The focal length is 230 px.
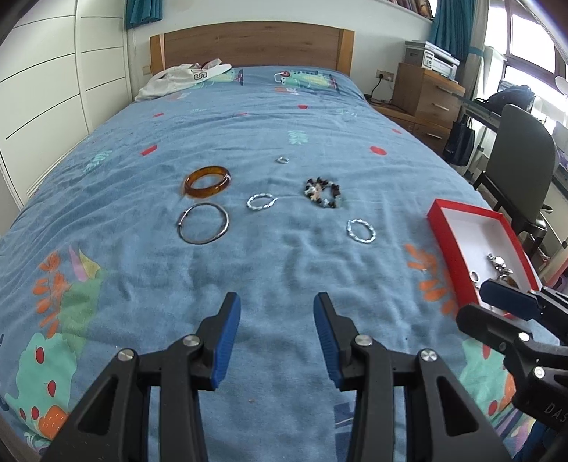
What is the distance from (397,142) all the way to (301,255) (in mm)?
558

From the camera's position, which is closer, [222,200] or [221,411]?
[221,411]

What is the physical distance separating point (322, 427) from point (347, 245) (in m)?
0.202

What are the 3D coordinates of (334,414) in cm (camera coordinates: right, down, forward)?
(4.4, 15.2, 13.8)

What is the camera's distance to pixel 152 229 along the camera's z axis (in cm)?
26.5

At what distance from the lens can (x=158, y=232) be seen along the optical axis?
26.3 cm

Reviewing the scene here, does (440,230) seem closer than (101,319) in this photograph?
No

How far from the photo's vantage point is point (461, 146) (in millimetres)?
1227

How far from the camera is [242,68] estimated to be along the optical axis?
45.46 inches

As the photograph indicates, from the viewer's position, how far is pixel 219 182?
1.075 feet

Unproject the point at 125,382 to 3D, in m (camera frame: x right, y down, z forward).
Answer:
(-0.051, 0.048, 0.046)

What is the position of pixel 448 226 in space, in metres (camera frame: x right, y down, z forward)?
(0.236, -0.009, 0.262)

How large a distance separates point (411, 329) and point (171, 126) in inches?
27.42

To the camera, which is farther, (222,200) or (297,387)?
(222,200)

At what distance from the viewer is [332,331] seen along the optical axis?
8.4 cm

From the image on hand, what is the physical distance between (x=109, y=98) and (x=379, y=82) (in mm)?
2161

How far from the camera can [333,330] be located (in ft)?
0.277

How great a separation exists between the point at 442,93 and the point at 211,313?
1999mm

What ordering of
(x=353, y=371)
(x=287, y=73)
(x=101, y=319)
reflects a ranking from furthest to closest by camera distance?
(x=287, y=73) → (x=101, y=319) → (x=353, y=371)

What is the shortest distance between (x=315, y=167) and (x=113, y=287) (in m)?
0.366

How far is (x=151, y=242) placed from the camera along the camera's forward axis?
251 millimetres

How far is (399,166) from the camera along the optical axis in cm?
44.4

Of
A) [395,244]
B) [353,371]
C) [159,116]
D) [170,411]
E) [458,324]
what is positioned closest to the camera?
[170,411]
